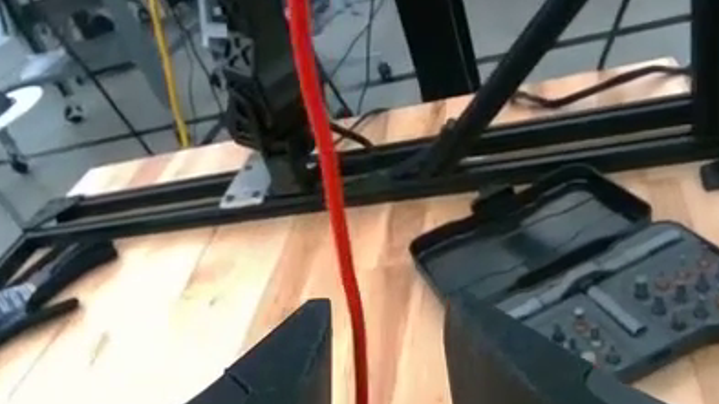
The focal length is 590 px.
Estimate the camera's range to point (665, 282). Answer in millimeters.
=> 365 millimeters.
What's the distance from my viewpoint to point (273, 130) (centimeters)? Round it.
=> 55 centimeters.
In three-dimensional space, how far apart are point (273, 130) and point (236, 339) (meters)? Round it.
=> 0.19 meters.
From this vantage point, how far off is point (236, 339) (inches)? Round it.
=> 19 inches.
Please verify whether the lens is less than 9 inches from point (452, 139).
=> No.
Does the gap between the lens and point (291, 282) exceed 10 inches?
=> Yes.
